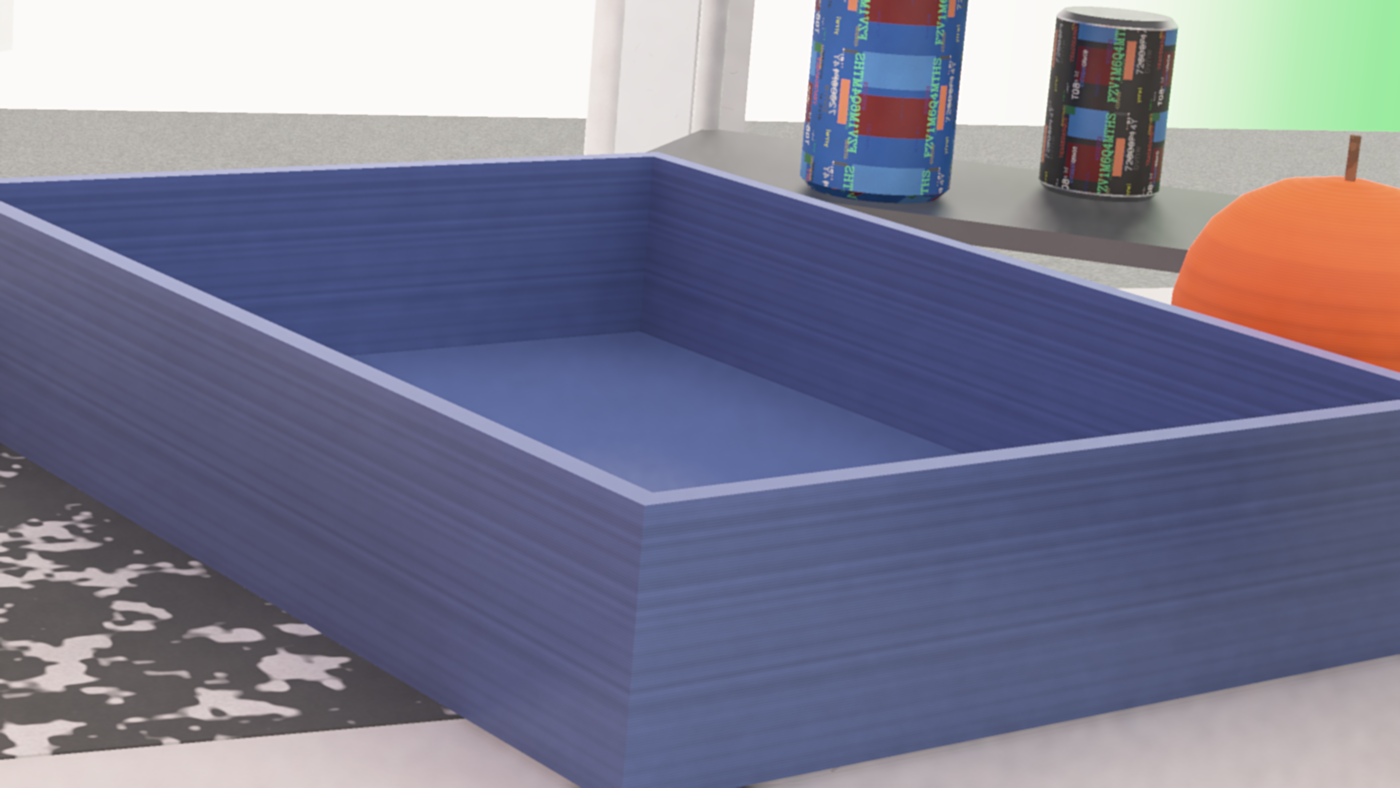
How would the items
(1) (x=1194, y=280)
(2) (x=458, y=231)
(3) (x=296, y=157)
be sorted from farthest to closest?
(3) (x=296, y=157) > (2) (x=458, y=231) > (1) (x=1194, y=280)

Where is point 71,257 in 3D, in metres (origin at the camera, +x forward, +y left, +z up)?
(0.581, 0.122, 0.026)

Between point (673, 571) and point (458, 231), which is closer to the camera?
point (673, 571)

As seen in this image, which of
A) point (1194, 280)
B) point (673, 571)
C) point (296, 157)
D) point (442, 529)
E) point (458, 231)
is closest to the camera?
point (673, 571)

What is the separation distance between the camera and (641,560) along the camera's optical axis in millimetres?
438

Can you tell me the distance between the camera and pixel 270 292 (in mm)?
684

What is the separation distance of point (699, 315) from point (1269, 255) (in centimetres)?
14.8

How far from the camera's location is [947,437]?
66.1 centimetres

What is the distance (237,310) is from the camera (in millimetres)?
537

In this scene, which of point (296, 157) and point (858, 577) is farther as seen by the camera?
point (296, 157)

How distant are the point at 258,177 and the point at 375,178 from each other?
0.031m

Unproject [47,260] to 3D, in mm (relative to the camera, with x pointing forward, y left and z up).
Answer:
(590, 128, 26)

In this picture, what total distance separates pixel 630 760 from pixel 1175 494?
0.375 feet

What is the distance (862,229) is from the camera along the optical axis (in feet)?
2.226

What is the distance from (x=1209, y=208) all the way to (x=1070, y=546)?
53.41 inches

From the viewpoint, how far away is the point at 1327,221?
2.125 feet

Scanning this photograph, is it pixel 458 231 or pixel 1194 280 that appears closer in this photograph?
pixel 1194 280

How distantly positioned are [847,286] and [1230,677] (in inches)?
7.32

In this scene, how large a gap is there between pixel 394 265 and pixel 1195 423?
202 millimetres

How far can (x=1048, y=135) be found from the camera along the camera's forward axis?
182.6 cm

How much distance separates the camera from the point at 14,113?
16.442 ft

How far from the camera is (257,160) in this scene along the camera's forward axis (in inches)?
187.41

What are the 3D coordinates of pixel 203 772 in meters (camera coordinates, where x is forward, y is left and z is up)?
(0.450, 0.074, -0.057)
